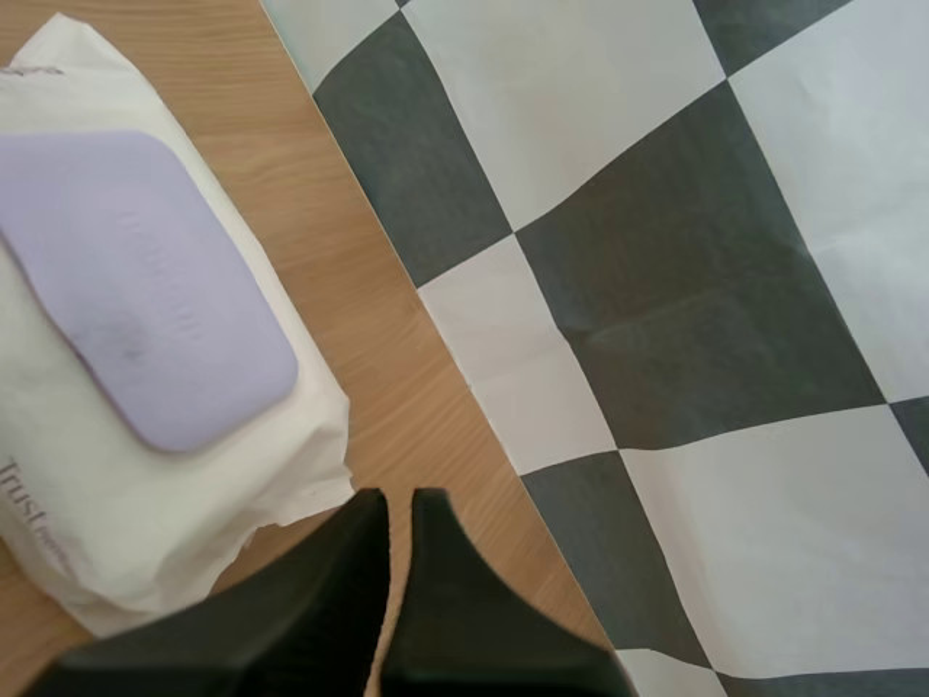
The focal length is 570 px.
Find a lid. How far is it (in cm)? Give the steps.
Location: (138, 283)
Endpoints: (45, 133), (237, 426)
Size in pixels = √((237 − 45)² + (426 − 133)²) = 350 px
Physical size ≈ 11.3 cm
Distance from the camera = focal length × physical size / size in pixels = 570 × 11.3 / 350 = 18.4 cm
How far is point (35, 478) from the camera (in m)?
0.158
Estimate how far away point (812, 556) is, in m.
0.300
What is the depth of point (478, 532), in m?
0.366
